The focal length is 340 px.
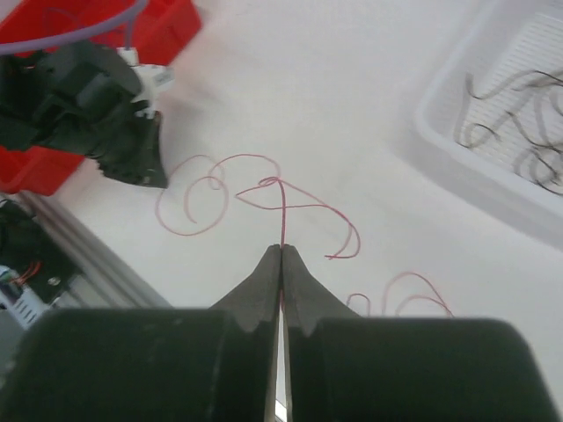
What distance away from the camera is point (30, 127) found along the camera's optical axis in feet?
1.00

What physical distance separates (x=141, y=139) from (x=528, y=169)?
49.2cm

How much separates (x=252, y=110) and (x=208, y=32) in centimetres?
19.9

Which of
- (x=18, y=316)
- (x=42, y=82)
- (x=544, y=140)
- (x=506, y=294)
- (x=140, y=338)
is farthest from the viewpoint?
(x=18, y=316)

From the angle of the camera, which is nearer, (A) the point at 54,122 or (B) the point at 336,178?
(A) the point at 54,122

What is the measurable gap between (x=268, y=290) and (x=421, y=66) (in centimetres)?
53.5

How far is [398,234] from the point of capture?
0.45 meters

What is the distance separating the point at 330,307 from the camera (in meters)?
0.08

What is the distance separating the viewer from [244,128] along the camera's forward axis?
1.772ft

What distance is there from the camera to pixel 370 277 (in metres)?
0.44

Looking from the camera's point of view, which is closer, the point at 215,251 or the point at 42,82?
the point at 42,82

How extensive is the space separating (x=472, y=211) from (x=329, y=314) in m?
0.43

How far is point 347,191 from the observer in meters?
0.48

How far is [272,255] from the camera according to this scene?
0.13 m

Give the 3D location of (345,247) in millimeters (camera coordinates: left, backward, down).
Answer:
(-83, -455, 42)

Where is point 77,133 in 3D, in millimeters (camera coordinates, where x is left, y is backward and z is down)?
(208, -346, -84)

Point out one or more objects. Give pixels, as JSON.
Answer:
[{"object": "pink-red strand", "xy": [283, 215]}, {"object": "basket", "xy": [475, 180]}]

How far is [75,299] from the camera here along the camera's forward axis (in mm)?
508
